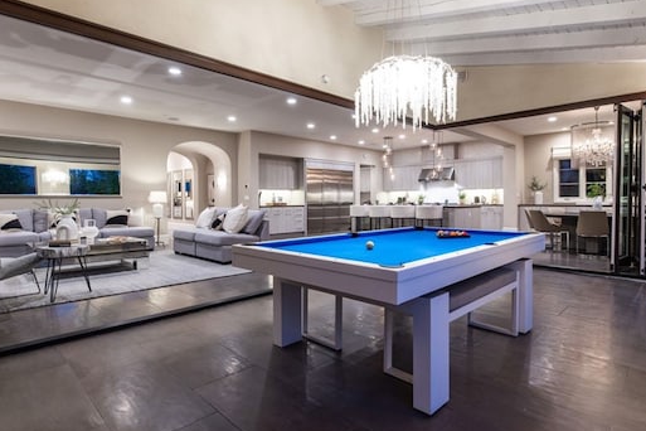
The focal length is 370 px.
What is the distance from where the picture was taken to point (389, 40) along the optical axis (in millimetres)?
5702

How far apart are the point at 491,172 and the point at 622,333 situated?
7.83 metres

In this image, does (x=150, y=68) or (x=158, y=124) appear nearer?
(x=150, y=68)

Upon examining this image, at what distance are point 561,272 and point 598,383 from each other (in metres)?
3.92

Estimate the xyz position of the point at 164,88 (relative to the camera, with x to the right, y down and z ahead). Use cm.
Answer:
(-252, -201, 578)

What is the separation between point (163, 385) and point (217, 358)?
44 cm

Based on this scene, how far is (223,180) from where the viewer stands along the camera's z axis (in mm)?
10058

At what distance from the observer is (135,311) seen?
3695mm

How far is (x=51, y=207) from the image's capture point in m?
7.47

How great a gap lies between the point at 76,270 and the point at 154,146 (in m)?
3.99

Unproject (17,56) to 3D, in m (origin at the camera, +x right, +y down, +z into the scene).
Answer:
(-3.78, -1.97, 4.48)

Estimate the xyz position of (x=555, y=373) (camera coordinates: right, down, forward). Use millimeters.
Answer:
(1537, 1040, 2489)

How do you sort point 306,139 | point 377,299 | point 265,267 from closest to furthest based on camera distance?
point 377,299 < point 265,267 < point 306,139

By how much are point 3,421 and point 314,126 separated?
7564 mm

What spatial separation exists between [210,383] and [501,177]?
985 centimetres

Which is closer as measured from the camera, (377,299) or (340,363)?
(377,299)

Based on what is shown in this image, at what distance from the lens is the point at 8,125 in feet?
22.9

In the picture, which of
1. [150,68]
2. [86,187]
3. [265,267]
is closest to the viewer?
[265,267]

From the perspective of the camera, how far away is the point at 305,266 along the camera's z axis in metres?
2.22

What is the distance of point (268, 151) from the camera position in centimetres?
988

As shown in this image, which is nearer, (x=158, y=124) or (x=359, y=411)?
(x=359, y=411)

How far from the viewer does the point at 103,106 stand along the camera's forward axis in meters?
7.25

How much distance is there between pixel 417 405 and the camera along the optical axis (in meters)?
2.07
